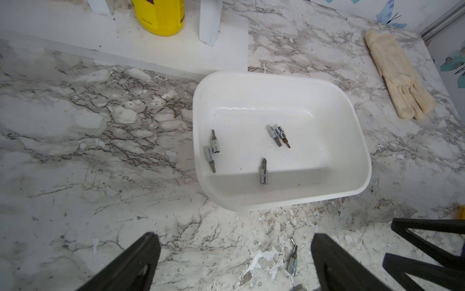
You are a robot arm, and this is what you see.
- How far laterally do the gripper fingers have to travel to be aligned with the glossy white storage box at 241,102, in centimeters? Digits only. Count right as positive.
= 1.1
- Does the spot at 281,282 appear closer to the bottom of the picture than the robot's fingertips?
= yes
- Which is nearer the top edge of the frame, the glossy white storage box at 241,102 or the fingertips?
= the glossy white storage box at 241,102
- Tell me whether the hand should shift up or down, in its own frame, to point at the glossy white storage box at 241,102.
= up
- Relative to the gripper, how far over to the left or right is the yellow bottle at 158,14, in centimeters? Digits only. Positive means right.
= -10.4
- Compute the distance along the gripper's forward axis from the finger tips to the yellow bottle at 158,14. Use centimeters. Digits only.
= 21.5
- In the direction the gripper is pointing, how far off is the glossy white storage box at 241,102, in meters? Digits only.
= 0.204
